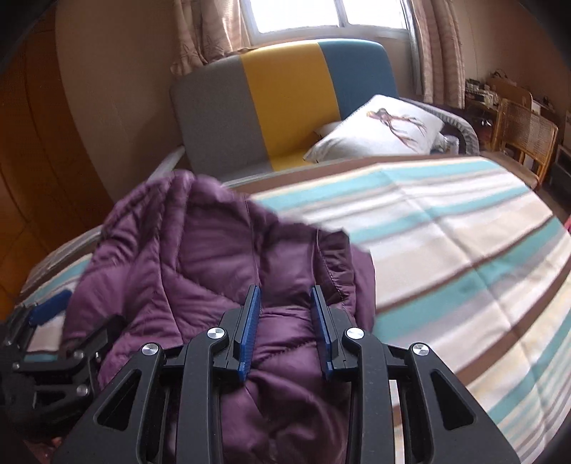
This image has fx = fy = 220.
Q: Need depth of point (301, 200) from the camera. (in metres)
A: around 0.292 metres
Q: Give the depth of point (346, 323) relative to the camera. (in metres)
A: around 0.086 metres
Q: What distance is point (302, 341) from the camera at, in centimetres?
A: around 10.0 centimetres
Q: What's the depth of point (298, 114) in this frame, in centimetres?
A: around 87.4 centimetres
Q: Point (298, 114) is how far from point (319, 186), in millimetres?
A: around 740 millimetres
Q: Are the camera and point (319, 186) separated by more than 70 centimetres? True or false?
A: false
